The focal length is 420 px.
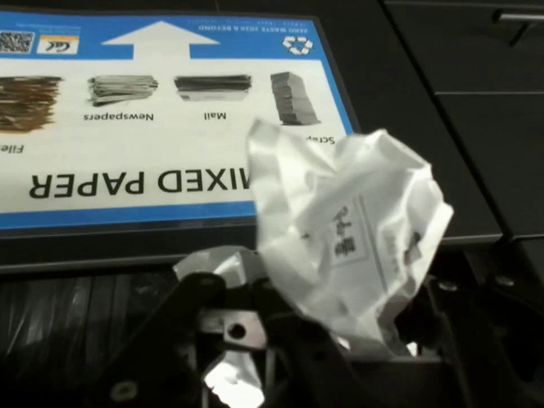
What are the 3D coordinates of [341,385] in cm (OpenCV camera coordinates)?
(1.3, 3.4, 7.7)

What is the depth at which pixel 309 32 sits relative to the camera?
0.39 m

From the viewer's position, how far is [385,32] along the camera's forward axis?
15.95 inches

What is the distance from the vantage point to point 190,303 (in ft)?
0.37

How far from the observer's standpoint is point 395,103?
1.131 feet

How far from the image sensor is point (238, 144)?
11.50 inches

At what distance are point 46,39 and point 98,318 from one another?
0.38m

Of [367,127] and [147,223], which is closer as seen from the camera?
[147,223]

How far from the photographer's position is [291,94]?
331 millimetres

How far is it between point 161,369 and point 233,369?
0.04m

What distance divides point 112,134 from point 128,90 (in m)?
0.04

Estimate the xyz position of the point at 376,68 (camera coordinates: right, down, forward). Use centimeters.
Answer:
(9.1, -11.9, 36.9)

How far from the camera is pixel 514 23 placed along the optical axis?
444 millimetres

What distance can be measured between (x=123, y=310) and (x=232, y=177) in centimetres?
39.8

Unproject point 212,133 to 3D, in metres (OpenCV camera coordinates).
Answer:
(-0.043, -0.050, 0.295)

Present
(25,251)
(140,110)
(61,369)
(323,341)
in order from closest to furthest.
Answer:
(323,341) < (25,251) < (140,110) < (61,369)

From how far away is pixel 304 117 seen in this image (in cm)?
31.8

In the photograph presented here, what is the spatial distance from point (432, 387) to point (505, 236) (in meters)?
0.23

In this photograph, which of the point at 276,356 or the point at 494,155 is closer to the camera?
the point at 276,356

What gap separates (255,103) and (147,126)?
0.08m

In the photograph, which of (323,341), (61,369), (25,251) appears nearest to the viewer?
(323,341)

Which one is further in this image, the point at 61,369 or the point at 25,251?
the point at 61,369

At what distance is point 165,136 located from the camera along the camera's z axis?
0.940ft
